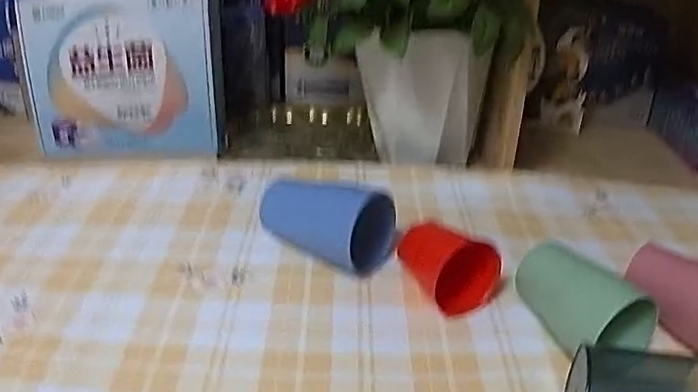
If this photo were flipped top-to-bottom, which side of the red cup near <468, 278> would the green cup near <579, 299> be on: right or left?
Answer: Right.
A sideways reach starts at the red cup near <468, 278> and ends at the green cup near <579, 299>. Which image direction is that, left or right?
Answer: Right.
